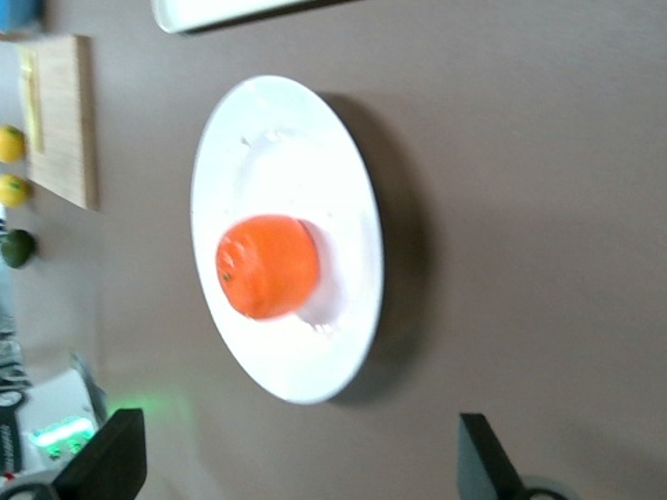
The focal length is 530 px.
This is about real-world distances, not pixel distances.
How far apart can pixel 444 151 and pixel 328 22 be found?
12.8cm

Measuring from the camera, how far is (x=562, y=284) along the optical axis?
248 millimetres

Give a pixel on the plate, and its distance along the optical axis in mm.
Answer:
[310,147], 363 mm

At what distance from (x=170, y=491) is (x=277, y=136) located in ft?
1.671

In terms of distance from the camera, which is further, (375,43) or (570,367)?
(375,43)

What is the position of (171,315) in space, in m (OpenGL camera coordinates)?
(-0.183, -0.074, -0.606)

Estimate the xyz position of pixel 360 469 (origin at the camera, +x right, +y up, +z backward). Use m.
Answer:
(0.020, -0.156, -0.382)

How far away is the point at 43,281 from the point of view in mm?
1099

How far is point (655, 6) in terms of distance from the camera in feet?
0.661

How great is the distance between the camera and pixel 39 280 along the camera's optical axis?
44.17 inches

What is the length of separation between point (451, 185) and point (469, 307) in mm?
67

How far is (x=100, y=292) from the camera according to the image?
0.800 meters

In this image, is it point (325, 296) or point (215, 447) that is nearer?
point (325, 296)

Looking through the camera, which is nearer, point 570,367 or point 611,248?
point 611,248

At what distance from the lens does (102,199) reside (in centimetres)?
74.2

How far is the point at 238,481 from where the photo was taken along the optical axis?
20.85 inches

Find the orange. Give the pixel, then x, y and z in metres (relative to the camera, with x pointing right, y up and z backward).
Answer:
(266, 265), at (-0.044, -0.010, -0.350)

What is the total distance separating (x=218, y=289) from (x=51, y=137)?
1.891ft

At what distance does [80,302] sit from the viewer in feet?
2.936
